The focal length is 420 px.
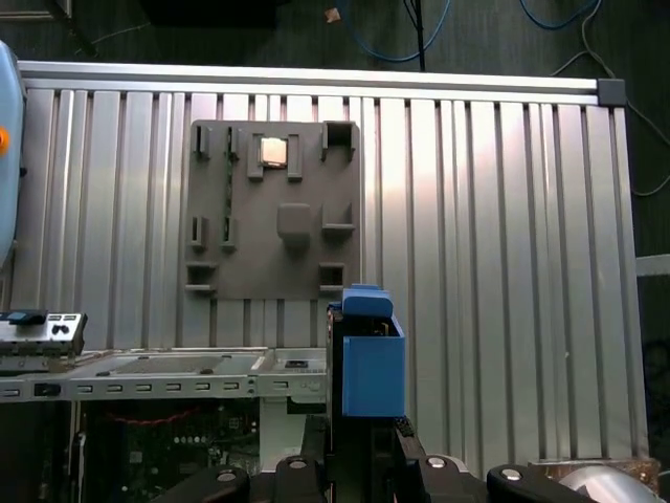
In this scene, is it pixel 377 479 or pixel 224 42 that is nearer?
pixel 377 479

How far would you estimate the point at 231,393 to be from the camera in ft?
1.042

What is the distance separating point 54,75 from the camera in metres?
0.503

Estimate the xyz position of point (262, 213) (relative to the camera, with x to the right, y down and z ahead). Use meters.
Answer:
(-0.087, -0.051, 0.496)

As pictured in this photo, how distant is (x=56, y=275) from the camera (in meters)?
0.482

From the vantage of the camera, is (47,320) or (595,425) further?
(595,425)

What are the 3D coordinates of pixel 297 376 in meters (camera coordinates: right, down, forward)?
(-0.029, 0.094, 0.322)

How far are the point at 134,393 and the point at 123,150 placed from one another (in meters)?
0.319

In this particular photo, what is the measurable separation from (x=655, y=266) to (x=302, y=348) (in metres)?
0.980

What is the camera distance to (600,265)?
0.523 m

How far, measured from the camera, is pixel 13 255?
48.1cm

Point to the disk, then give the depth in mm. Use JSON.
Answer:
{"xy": [373, 362], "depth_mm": 132}

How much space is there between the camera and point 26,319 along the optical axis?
13.55 inches

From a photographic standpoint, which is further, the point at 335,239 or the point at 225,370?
the point at 335,239

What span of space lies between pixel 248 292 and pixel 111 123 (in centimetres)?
26.9

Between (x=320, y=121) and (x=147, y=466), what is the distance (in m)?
0.451

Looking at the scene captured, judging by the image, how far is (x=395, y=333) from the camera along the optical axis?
0.143m

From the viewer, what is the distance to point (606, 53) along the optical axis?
146.3 cm
